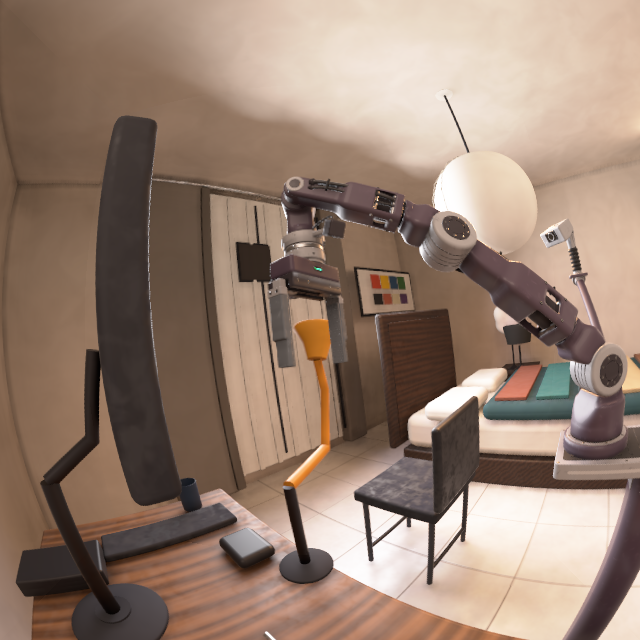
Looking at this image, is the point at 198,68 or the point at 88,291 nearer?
the point at 198,68

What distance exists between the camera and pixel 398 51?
109.8 centimetres

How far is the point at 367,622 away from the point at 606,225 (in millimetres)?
3981

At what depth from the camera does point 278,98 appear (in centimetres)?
143.2

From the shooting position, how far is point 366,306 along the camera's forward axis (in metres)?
3.484

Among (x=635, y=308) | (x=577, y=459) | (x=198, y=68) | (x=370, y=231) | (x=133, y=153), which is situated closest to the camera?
(x=133, y=153)

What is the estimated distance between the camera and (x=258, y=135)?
1.772 meters

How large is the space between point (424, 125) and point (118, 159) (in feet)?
7.418

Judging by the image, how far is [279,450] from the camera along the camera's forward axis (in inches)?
96.84

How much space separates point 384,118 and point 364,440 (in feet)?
10.137

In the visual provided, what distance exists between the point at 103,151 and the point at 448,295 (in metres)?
4.120

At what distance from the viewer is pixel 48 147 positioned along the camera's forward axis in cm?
113.9

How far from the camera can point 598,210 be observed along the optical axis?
7.220 feet

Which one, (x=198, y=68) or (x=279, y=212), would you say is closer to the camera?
(x=198, y=68)

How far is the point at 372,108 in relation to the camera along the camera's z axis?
63.28 inches

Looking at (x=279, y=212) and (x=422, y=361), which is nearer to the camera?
(x=422, y=361)

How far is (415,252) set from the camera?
4179mm

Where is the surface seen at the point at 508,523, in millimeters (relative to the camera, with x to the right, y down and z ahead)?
(1082, 1168, 1198)

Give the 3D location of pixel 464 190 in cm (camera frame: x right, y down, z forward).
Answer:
(68.3, -61.2, 121.3)

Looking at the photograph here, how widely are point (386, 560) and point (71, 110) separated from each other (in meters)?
3.023

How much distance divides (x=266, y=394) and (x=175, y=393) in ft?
2.660

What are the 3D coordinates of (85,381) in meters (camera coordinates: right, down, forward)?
(-0.356, 0.093, 0.351)

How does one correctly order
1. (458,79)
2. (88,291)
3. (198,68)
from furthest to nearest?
(88,291) > (458,79) > (198,68)
